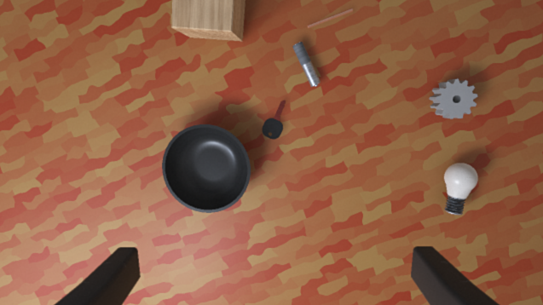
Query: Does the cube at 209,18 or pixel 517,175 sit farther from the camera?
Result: pixel 517,175
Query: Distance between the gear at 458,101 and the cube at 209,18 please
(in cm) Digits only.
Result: 24.1
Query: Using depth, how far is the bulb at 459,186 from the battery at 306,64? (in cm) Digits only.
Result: 18.6
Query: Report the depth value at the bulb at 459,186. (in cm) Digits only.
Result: 33.6
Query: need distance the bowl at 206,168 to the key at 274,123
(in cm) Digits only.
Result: 8.6
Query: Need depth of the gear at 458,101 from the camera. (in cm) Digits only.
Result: 33.5
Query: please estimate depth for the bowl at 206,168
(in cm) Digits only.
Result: 38.0
